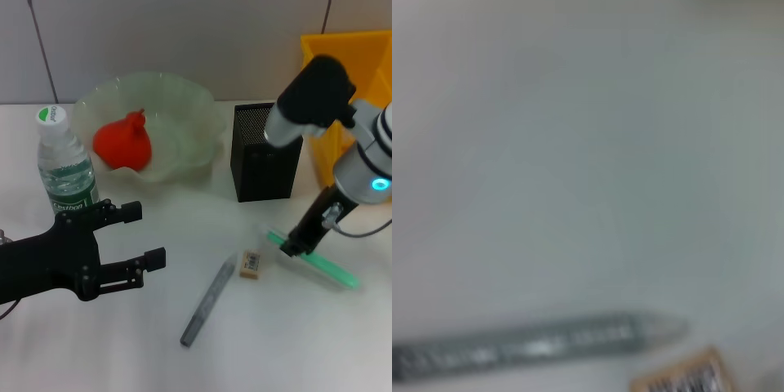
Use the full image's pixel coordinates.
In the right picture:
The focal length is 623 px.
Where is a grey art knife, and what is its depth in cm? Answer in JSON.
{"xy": [510, 346], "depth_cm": 21.2}
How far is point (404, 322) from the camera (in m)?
0.226
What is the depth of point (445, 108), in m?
0.250
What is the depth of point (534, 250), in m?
0.232
